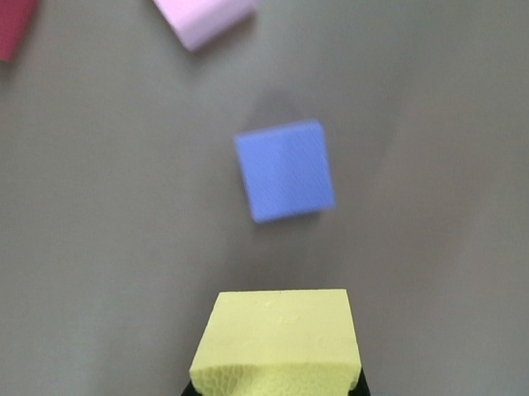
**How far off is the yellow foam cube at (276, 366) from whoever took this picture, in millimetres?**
121 millimetres

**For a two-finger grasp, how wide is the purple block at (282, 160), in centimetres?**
6.1 centimetres

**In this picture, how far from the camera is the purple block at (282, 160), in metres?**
0.264 metres

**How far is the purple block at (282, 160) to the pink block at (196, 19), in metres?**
0.107 metres

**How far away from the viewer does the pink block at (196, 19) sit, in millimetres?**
247 millimetres

